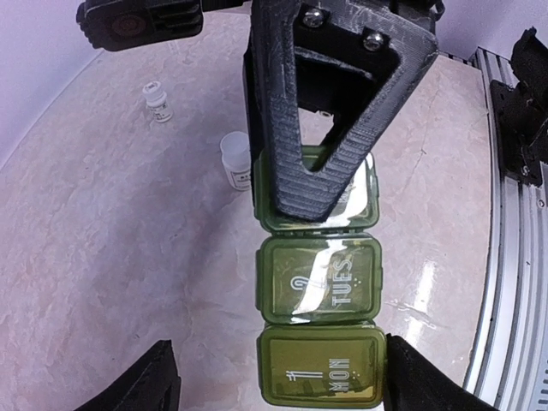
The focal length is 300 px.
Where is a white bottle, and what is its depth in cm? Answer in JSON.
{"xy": [155, 94], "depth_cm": 33.9}
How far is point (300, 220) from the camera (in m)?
0.092
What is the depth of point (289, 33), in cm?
8.1
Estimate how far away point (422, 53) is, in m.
0.084
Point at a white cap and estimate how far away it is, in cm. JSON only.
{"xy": [235, 143], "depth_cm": 26.9}
